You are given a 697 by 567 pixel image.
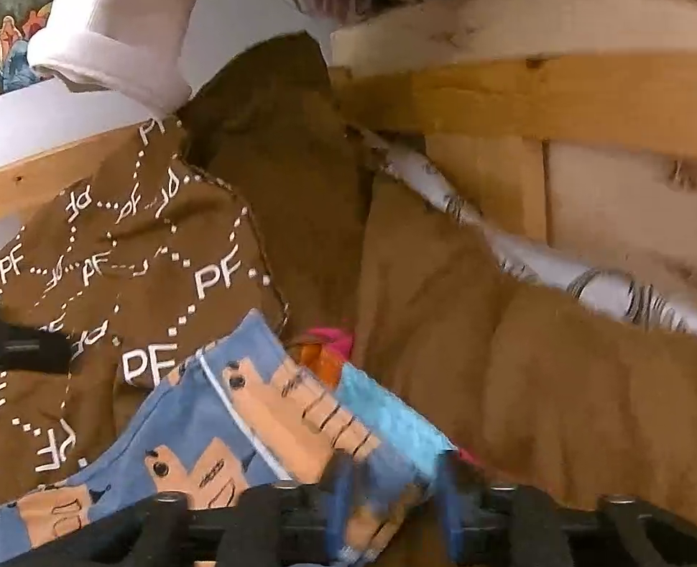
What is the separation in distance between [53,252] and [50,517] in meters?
0.28

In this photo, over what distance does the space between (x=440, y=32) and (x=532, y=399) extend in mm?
367

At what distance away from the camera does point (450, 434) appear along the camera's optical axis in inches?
6.45

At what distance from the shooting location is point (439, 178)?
397mm

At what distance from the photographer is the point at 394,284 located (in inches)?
9.92

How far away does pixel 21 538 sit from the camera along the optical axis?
21.6cm

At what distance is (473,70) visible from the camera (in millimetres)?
363

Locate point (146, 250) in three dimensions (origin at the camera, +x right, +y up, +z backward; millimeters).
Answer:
(-142, 25, -358)

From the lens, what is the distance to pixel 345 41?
0.56 metres

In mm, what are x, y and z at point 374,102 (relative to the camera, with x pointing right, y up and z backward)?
(22, 173, -492)

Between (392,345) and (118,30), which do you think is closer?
(392,345)

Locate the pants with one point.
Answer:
(216, 450)

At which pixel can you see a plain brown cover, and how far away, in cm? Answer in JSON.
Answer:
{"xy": [568, 378], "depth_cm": 14.9}

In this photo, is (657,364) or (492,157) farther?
(492,157)

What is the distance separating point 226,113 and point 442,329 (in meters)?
0.28

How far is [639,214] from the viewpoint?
28.7cm

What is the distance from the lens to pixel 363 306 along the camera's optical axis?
243 mm

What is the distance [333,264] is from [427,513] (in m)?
0.19

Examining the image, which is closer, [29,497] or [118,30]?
[29,497]
